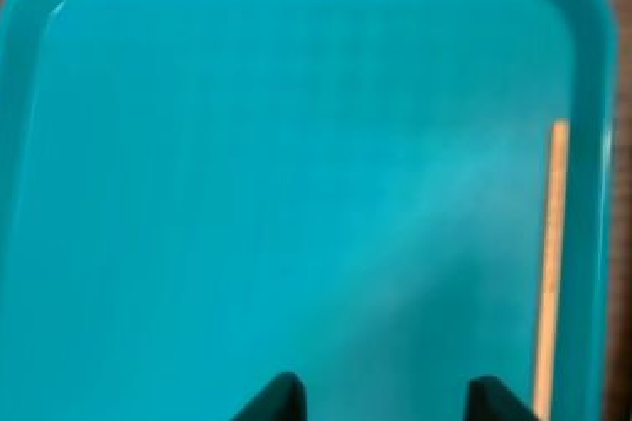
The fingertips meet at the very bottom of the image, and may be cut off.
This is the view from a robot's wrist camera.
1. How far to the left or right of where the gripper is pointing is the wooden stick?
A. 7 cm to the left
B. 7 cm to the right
B
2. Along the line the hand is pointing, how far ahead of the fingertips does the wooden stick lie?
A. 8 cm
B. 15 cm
B
